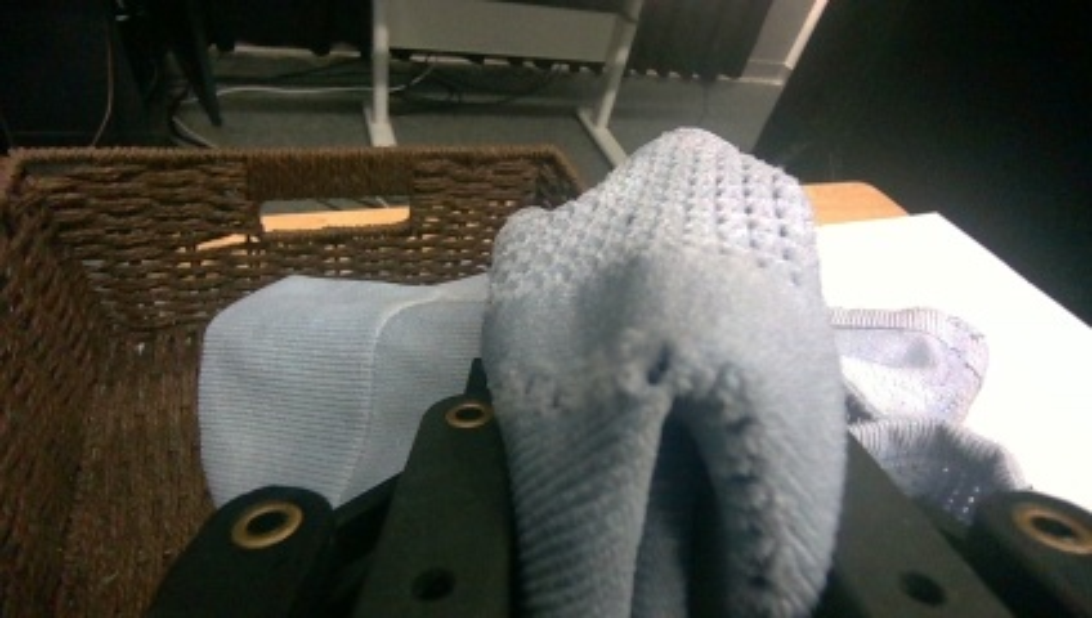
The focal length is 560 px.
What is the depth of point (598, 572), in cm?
6.3
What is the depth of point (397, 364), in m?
0.128
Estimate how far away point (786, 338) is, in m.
0.062
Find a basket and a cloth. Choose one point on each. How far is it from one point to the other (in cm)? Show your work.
Basket: at (117, 258), depth ~ 28.4 cm
Cloth: at (670, 387), depth ~ 6.0 cm
Difference across the image ~ 23.6 cm
Depth difference = 28.4 - 6.0 = 22.4 cm
Distance = sqrt(difference across the image**2 + depth difference**2) = sqrt(23.6**2 + 22.4**2) = 32.5 cm
